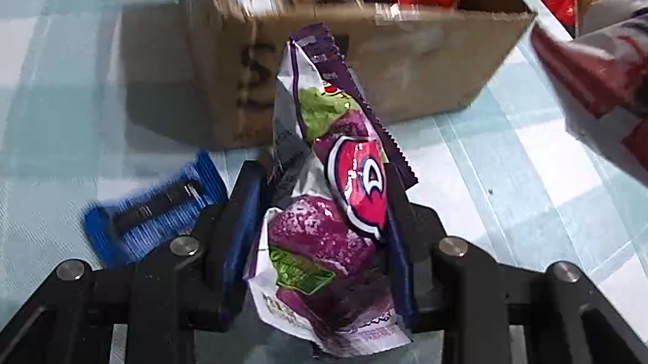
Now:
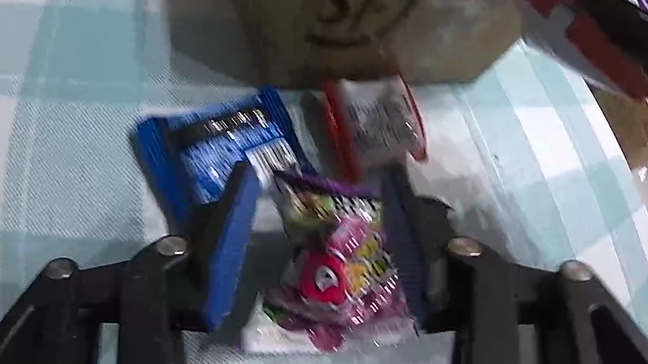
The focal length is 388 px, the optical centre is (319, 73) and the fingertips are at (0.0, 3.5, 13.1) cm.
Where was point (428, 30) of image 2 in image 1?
[380, 71]
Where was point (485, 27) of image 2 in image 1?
[452, 54]
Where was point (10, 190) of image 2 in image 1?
out of view
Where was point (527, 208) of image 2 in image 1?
[529, 244]
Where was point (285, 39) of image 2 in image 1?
[219, 105]
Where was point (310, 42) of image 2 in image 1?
[243, 107]
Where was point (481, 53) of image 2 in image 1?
[459, 79]
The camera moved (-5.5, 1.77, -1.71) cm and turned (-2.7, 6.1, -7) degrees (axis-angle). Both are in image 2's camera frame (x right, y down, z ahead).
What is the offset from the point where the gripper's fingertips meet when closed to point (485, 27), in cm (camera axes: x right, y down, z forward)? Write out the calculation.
Same point in image 1: (452, 54)
Lens distortion: too large to triangulate
Depth by eye ≈ 24.1 cm
Right of the camera ≈ 11.1 cm
Down from the camera ≈ -3.1 cm
Offset = (right, down, depth) - fingertips = (11.1, -3.1, 24.1) - (0.0, 3.5, 13.1) = (11.1, -6.6, 11.0) cm
If I closed now, would that point be between the fingertips? no
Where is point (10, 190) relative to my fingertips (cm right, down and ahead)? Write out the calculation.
Same point in image 1: out of view, so can't triangulate
Depth by eye ≈ 13.4 cm
Right of the camera ≈ -14.7 cm
Down from the camera ≈ 5.6 cm
Offset = (right, down, depth) - fingertips = (-14.7, 5.6, 13.4) - (0.0, 3.5, 13.1) = (-14.7, 2.1, 0.3) cm
If I closed now, would that point be between the fingertips? no
